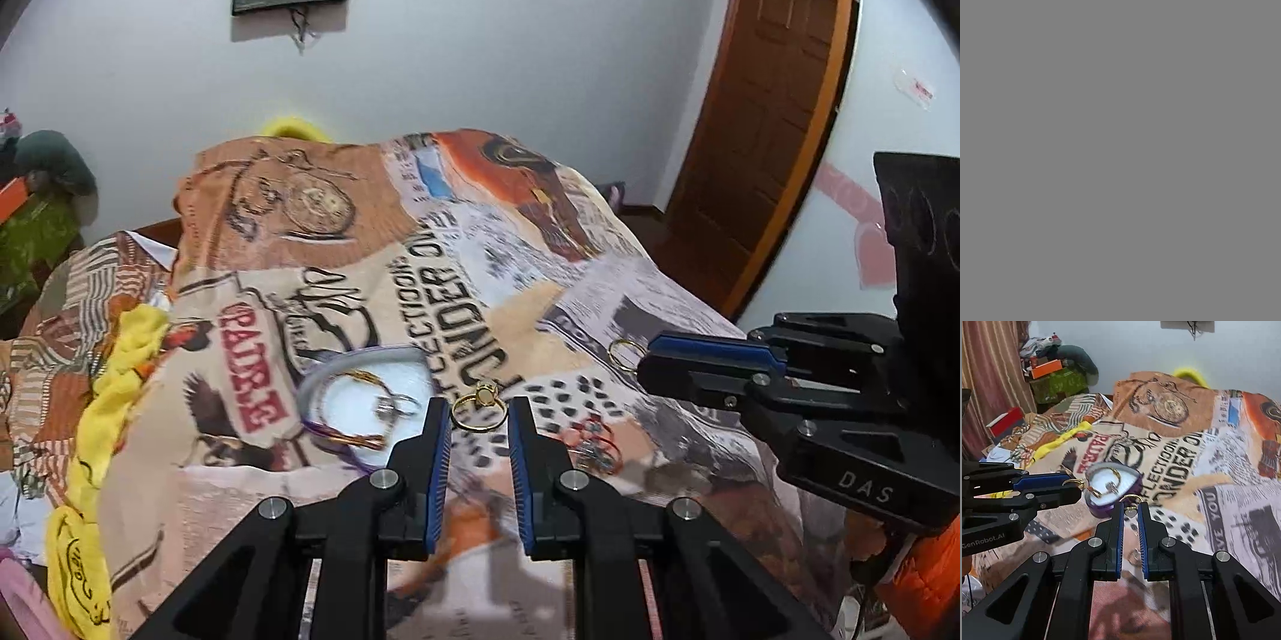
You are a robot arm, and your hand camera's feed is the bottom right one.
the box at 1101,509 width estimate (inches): 3.9
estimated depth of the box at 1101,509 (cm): 26.5
